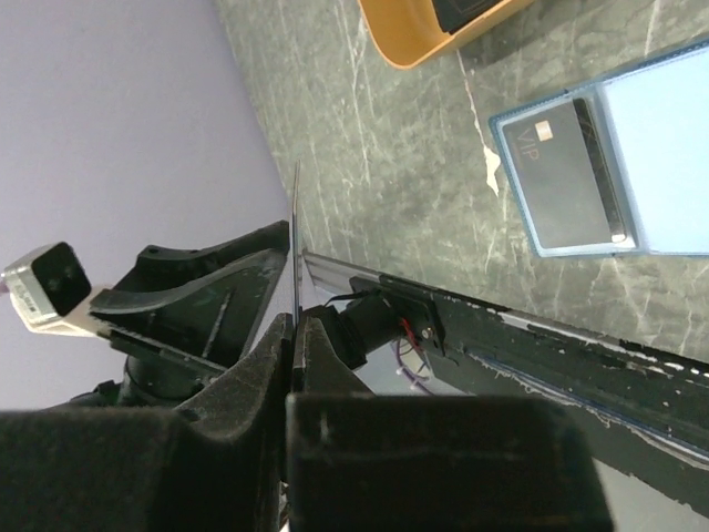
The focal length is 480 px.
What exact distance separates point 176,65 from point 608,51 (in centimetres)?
66.5

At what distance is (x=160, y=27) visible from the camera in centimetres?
71.9

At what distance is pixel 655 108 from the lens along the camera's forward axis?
0.785 ft

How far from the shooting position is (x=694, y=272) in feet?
0.882

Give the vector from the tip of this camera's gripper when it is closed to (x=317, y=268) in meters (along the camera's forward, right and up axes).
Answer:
(0.689, -0.050, 0.013)

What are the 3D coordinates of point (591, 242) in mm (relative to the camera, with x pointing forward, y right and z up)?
(301, 143, 14)

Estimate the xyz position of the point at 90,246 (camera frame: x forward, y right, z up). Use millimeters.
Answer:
(705, -405, 30)

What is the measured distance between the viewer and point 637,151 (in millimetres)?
256

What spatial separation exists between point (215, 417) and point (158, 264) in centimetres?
32.6

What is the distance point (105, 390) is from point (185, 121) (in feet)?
1.679

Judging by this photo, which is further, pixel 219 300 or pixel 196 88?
pixel 196 88

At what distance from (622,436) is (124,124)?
73.4 centimetres

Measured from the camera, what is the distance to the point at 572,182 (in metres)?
0.293

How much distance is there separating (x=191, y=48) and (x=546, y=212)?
25.66 inches

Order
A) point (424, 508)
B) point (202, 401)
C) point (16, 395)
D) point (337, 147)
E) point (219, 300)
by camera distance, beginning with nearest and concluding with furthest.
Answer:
1. point (424, 508)
2. point (202, 401)
3. point (219, 300)
4. point (337, 147)
5. point (16, 395)

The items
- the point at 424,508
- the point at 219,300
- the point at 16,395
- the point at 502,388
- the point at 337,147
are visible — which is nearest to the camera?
the point at 424,508

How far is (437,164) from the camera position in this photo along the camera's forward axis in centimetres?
42.2

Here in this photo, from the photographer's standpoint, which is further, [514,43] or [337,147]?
[337,147]

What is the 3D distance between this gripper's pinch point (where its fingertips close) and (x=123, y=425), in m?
0.117

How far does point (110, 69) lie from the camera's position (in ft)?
2.280

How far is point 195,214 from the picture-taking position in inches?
30.39

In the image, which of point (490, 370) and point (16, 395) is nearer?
point (490, 370)

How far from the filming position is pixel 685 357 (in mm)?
296

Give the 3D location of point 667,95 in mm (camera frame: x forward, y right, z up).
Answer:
(232, 145, 79)

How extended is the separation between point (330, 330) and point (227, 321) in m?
0.274

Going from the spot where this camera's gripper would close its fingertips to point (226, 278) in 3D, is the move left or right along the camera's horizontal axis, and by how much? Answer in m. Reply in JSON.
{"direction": "left", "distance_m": 0.060}

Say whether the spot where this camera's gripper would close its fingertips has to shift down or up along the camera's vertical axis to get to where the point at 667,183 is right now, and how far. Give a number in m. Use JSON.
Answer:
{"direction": "up", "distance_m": 0.059}
